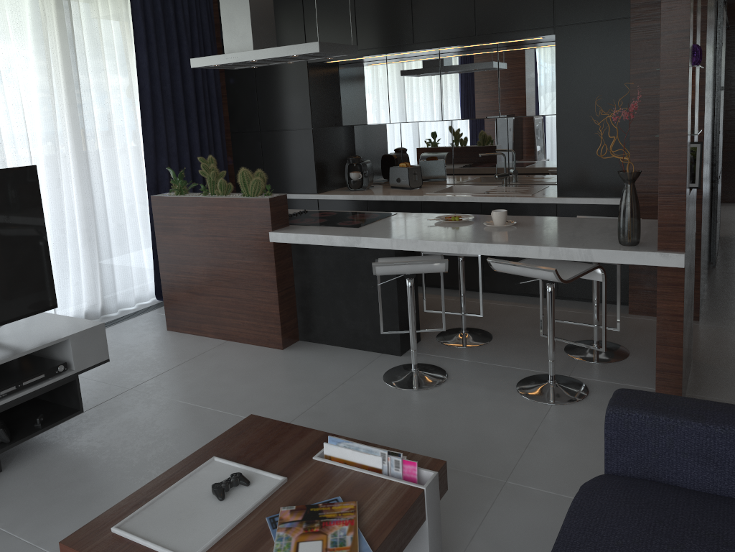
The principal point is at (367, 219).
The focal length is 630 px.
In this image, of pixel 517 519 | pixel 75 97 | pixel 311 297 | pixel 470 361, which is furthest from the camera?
pixel 75 97

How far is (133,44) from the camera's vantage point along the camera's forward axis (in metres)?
5.08

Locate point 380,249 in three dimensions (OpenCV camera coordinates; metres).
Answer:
(0.07, 0.18, 3.70)

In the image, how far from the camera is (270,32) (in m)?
4.22

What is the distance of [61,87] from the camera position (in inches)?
178

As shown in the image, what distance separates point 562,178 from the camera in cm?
443

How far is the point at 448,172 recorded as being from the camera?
5.58m

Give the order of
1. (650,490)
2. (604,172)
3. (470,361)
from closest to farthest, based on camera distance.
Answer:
(650,490)
(470,361)
(604,172)

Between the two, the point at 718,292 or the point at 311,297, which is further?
the point at 718,292

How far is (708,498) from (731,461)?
0.40 feet

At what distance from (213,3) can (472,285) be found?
3.40 meters

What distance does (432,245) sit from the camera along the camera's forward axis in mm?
3289

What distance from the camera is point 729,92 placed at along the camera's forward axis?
781 cm

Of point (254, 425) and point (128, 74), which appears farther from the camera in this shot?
point (128, 74)

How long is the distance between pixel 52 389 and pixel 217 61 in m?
2.20

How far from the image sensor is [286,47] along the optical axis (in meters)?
3.84

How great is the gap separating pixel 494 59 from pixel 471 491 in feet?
11.5

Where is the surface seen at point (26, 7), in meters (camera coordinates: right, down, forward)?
(-2.32, -1.44, 4.32)

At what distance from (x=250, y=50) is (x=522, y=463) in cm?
283

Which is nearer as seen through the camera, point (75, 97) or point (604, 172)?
point (604, 172)

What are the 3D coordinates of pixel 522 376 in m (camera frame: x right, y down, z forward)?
(0.83, 0.84, 3.37)

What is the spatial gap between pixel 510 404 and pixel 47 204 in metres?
3.44

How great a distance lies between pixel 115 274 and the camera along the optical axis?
502 cm
